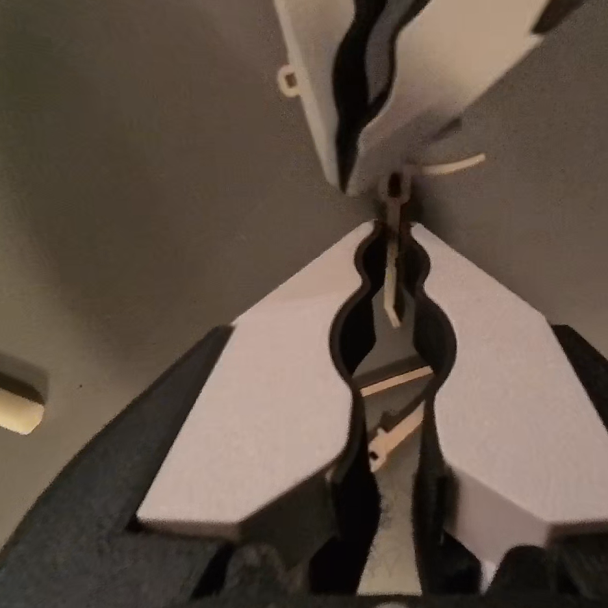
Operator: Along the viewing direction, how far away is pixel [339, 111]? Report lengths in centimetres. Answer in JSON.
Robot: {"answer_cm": 11.8}
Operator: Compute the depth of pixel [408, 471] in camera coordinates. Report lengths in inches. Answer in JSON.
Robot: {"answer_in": 6.5}
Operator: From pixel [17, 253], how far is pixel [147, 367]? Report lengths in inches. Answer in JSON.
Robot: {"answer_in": 2.0}
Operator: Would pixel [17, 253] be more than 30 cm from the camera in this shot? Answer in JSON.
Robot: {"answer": false}
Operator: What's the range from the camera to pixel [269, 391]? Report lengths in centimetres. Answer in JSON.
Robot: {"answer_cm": 8.5}
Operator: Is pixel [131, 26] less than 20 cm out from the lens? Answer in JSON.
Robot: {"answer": true}
